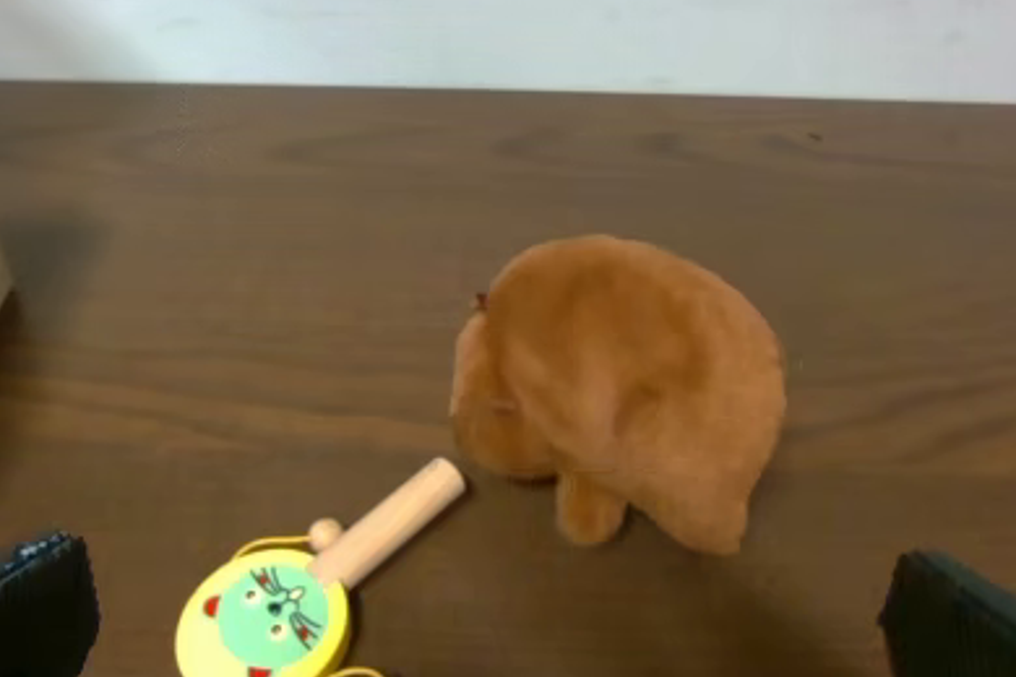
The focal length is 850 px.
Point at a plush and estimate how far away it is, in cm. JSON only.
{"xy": [621, 371], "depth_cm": 24.6}
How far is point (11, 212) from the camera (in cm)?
45.2
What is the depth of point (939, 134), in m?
0.535
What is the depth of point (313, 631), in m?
0.240
